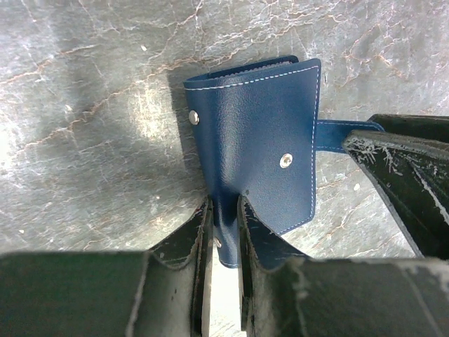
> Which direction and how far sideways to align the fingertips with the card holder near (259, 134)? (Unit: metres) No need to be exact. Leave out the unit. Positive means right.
0.02
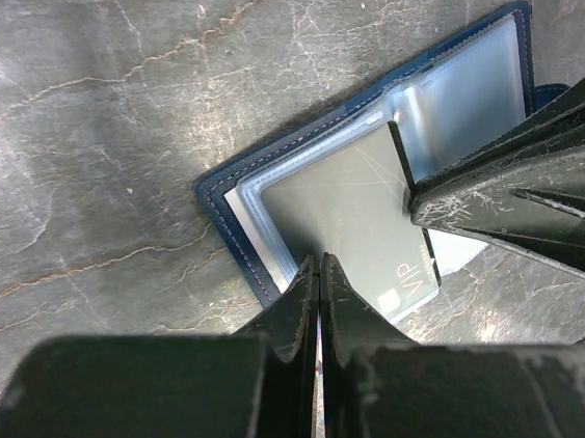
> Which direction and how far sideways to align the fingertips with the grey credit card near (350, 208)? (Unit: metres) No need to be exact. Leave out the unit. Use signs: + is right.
0.01
